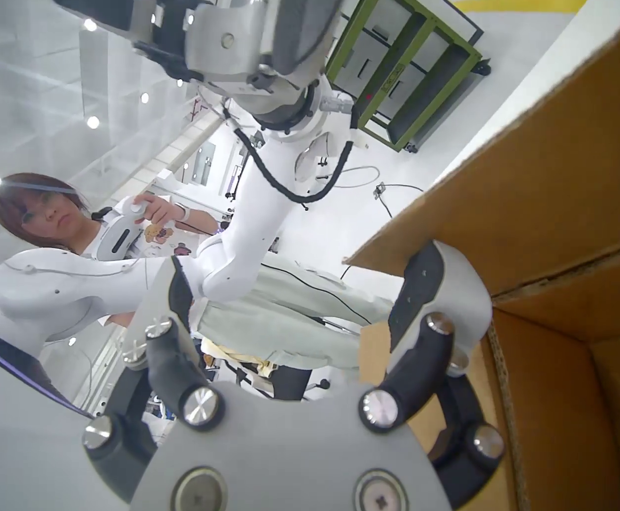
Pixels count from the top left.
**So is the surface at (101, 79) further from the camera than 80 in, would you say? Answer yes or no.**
yes

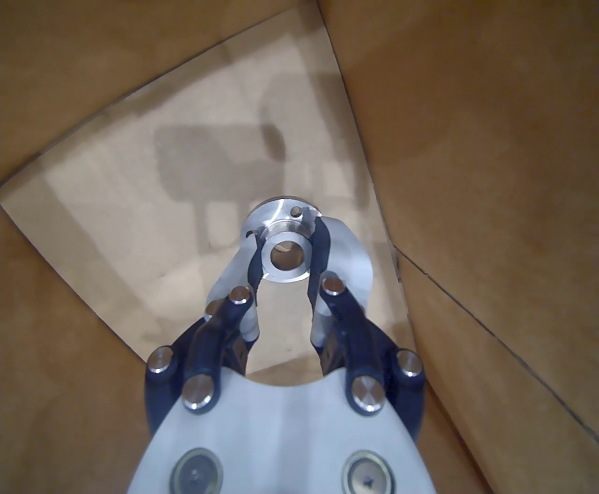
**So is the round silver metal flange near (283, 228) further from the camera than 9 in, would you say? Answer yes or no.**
no

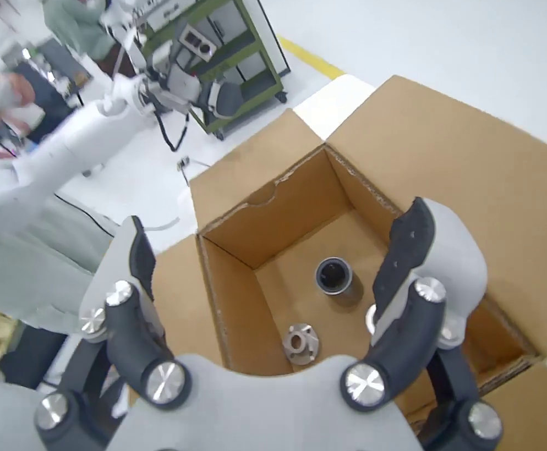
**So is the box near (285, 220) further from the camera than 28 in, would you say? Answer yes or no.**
no

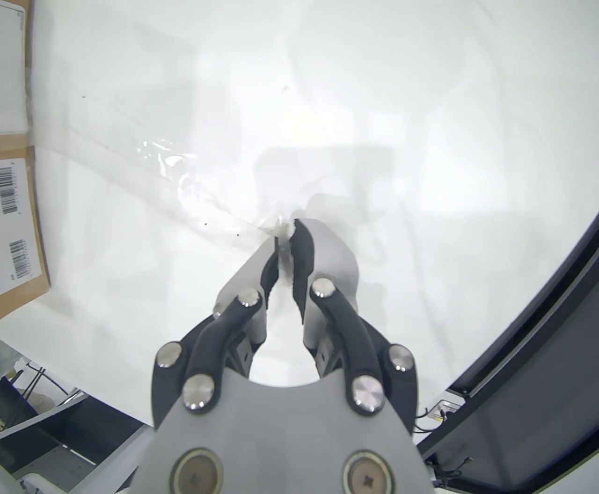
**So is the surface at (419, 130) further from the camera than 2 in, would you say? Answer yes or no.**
yes

